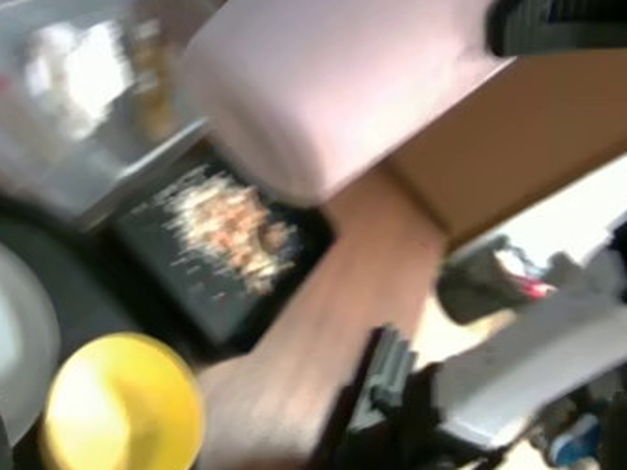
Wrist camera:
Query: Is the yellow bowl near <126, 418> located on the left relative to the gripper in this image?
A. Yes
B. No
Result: A
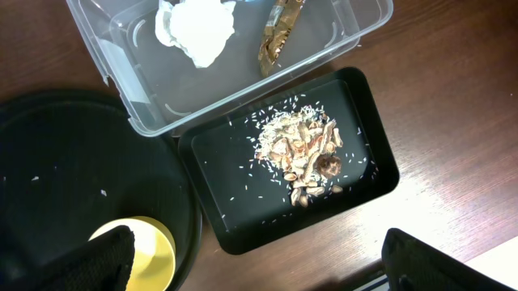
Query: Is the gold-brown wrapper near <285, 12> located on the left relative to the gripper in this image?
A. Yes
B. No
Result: B
